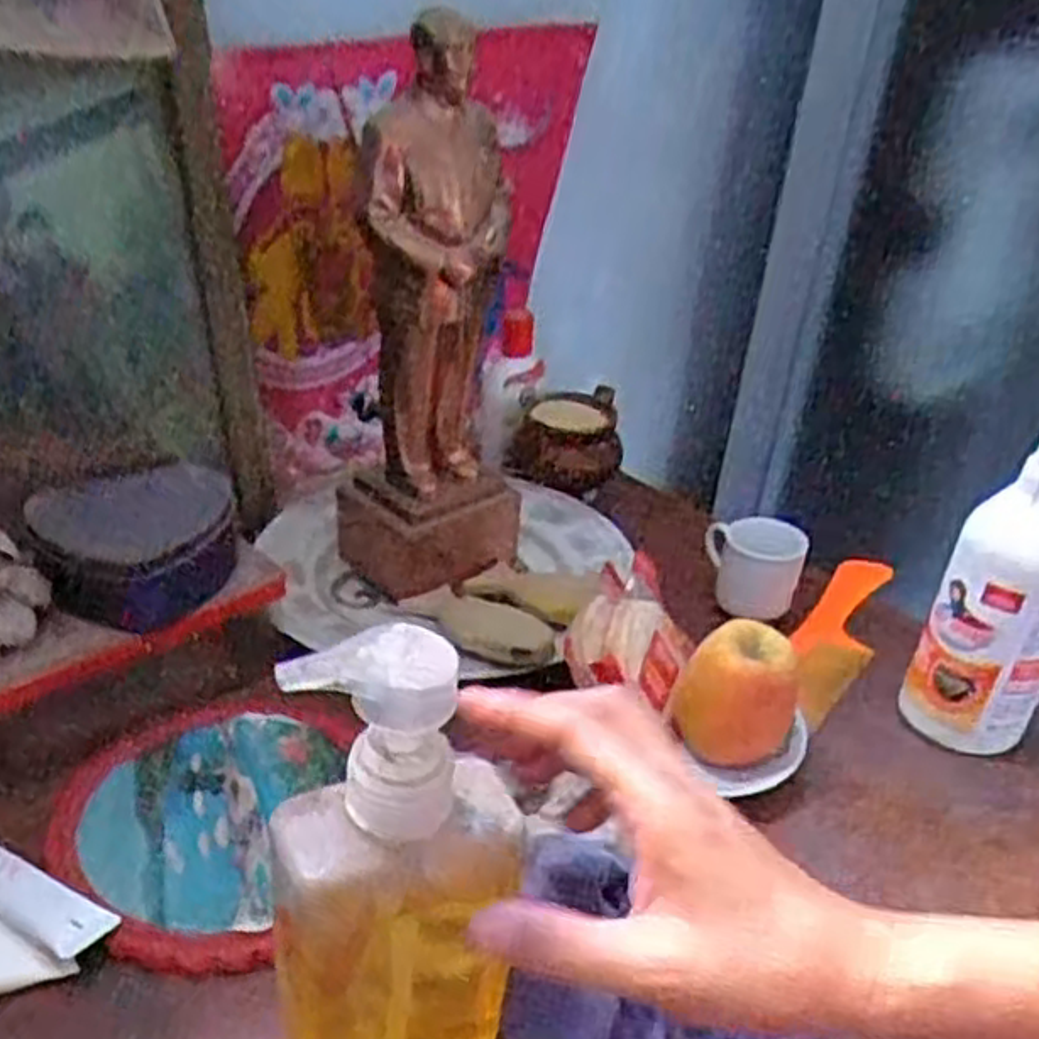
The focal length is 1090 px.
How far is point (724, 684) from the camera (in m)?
0.564
